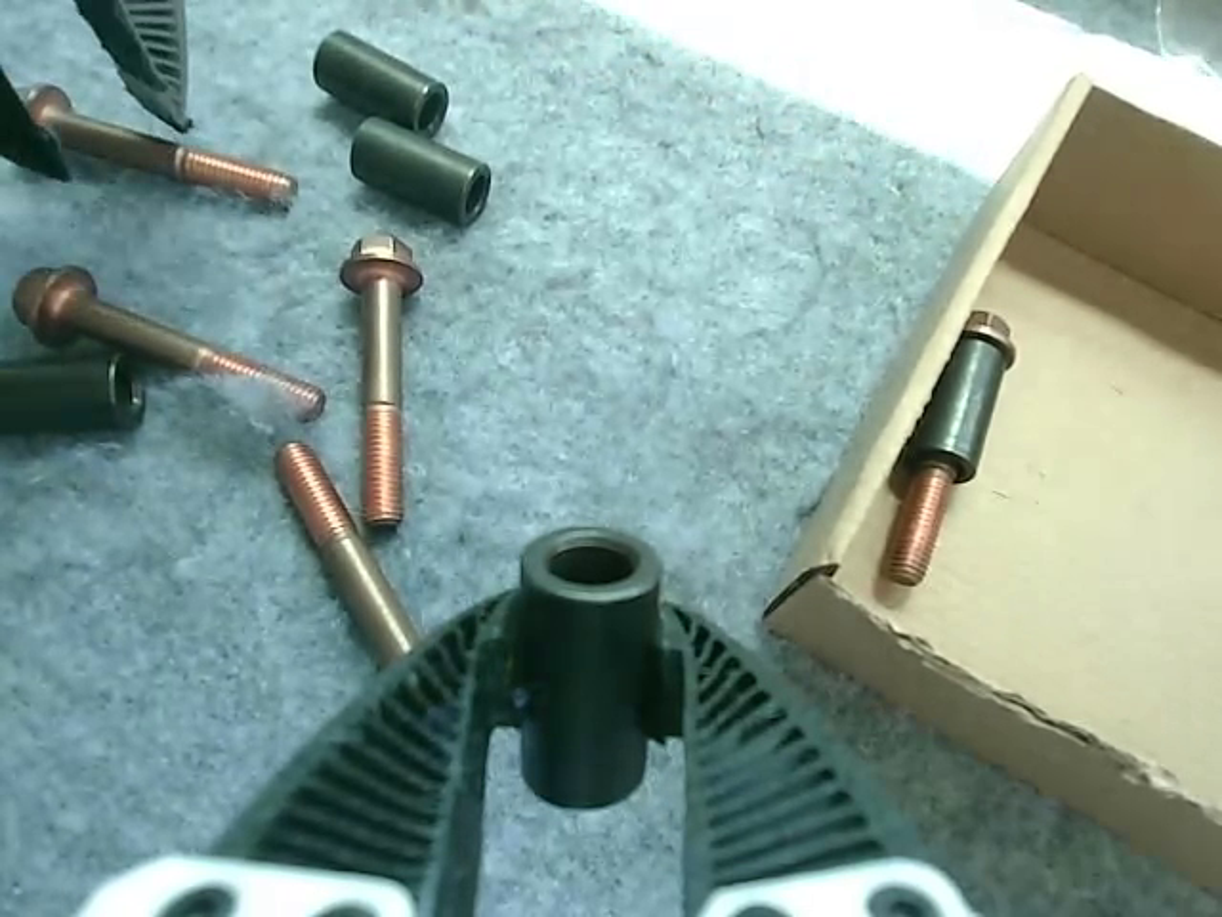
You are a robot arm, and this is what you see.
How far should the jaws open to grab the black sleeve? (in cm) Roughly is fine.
~2 centimeters

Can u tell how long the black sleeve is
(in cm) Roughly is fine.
~4 centimeters

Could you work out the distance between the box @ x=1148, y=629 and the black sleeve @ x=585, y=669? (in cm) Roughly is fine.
~17 centimeters

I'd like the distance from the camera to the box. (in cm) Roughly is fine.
~21 centimeters

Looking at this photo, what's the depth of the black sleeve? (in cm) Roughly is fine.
~11 centimeters

